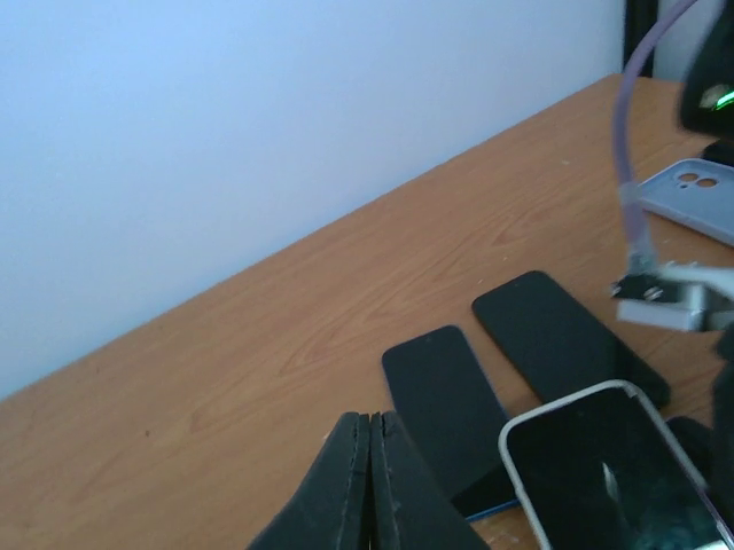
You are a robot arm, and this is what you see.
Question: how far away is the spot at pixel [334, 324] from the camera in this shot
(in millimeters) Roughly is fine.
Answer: 437 mm.

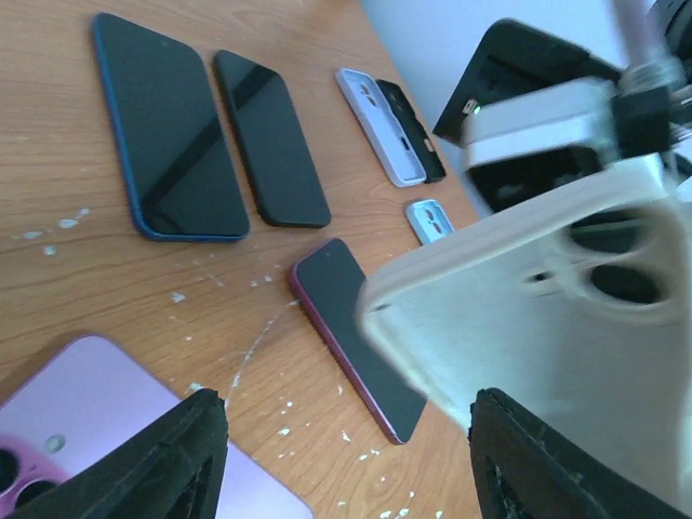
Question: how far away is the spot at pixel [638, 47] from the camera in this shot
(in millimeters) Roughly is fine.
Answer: 130 mm.

